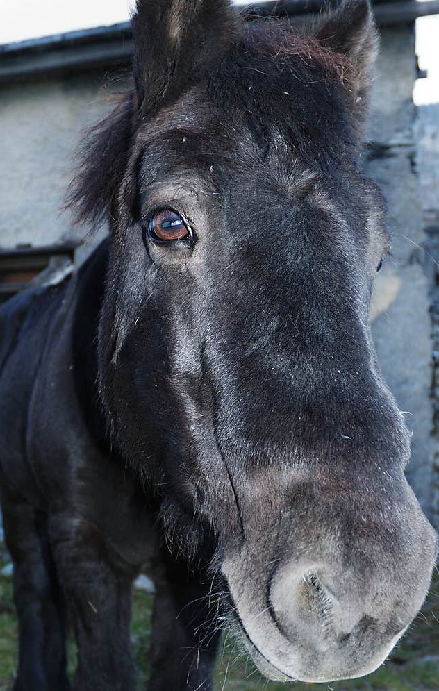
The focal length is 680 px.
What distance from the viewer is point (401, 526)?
1.27m

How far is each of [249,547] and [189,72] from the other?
1.47m

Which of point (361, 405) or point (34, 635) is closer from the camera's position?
point (361, 405)

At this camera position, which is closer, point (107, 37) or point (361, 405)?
point (361, 405)

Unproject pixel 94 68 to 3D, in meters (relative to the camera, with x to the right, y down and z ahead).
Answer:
(-1.61, -3.58, 8.95)

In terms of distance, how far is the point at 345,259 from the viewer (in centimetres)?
166

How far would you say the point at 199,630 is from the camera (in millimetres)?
2509

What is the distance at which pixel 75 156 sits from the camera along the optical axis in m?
2.71

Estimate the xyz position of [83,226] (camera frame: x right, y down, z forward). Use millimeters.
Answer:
(-546, -477, 2734)

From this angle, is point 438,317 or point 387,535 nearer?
point 387,535

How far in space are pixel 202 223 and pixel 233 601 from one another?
0.95 meters

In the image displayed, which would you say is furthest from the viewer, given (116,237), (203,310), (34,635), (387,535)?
(34,635)

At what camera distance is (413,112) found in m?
7.62

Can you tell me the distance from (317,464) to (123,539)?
1544mm

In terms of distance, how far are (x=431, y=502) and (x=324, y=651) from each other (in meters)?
6.03

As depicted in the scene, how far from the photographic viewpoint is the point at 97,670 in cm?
251

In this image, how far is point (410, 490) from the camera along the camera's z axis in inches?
55.6

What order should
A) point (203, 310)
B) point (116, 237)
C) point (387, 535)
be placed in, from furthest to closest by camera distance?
point (116, 237)
point (203, 310)
point (387, 535)

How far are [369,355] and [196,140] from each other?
0.80 m

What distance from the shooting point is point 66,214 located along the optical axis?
8.30m

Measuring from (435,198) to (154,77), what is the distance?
15326 mm

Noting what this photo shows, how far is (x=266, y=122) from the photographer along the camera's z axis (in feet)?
6.06

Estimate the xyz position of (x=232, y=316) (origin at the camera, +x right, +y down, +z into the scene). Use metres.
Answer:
(0.03, -0.07, 1.64)
